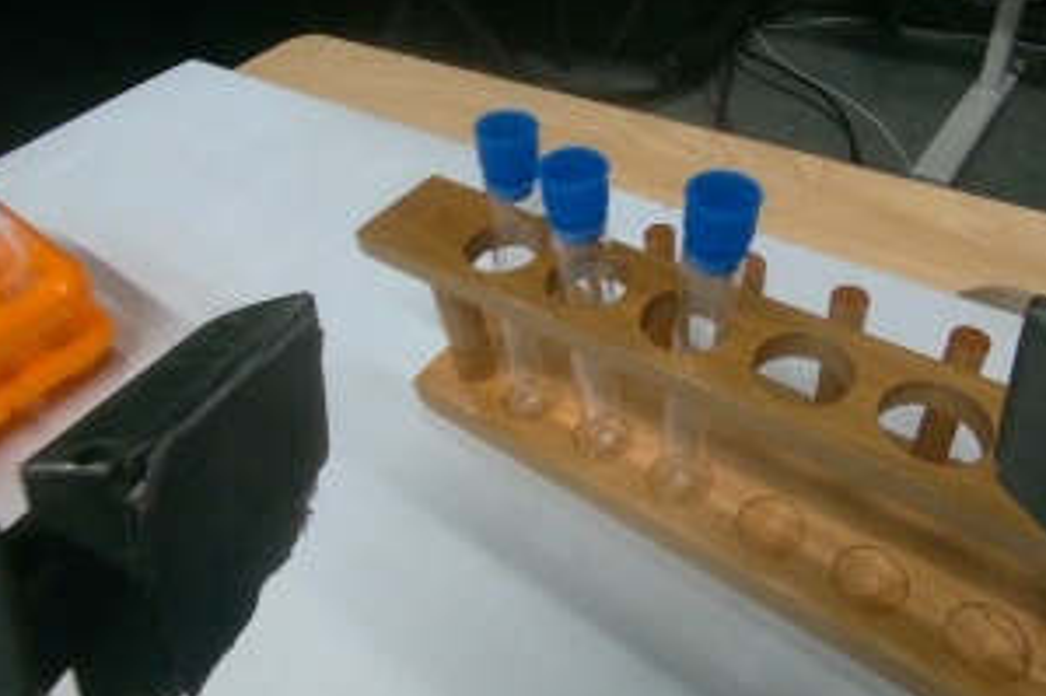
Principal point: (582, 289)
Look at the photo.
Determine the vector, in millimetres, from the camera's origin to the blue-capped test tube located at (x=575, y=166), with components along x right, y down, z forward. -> (-2, -28, 173)
